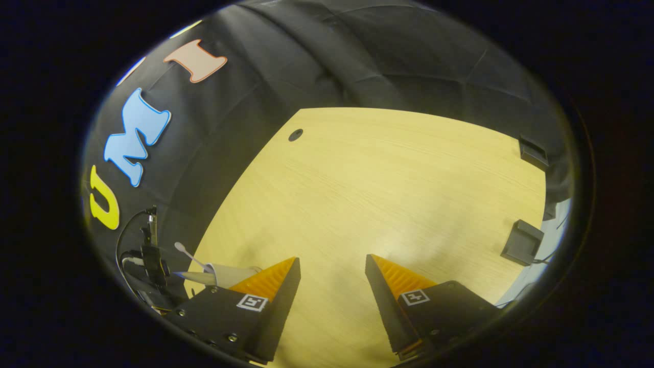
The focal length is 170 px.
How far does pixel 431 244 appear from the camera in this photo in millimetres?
180

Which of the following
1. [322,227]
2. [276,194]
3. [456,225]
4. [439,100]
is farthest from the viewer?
[439,100]

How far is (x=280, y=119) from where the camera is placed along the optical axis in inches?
27.10

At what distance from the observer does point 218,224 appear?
50.9cm

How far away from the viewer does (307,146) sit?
0.447 meters

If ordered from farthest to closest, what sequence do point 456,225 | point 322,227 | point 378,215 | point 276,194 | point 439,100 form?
point 439,100, point 276,194, point 322,227, point 378,215, point 456,225

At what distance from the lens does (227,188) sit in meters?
0.619

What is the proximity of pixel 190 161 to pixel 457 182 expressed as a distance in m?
0.782

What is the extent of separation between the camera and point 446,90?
0.440 m

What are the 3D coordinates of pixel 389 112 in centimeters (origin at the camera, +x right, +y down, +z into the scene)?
(15.8, -22.0, 36.0)

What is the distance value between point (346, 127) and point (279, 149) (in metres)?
0.244

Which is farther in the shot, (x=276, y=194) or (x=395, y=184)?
(x=276, y=194)

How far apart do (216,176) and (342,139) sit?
1.757 feet

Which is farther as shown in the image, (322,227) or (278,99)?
(278,99)

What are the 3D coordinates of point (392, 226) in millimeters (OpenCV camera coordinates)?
(96, 64, 225)

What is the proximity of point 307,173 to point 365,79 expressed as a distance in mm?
623

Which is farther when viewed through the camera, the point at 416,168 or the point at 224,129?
the point at 224,129

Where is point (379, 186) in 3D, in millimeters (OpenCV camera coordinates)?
(89, -3, 272)

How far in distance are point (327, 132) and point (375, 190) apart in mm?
257

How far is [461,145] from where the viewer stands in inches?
8.65

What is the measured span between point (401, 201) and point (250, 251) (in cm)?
36.6

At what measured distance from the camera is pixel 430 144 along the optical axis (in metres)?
0.256

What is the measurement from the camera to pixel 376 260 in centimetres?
12.6
